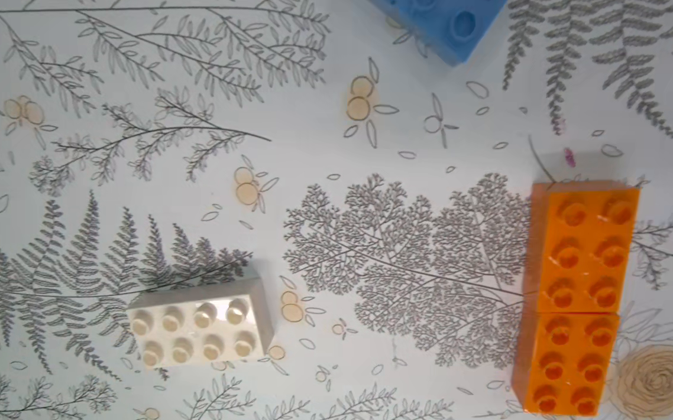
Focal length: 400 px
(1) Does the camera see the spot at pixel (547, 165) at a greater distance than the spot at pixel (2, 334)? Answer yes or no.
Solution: no
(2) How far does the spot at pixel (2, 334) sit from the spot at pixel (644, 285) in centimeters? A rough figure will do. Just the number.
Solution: 33
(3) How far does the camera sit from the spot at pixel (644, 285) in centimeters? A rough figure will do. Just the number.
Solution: 18
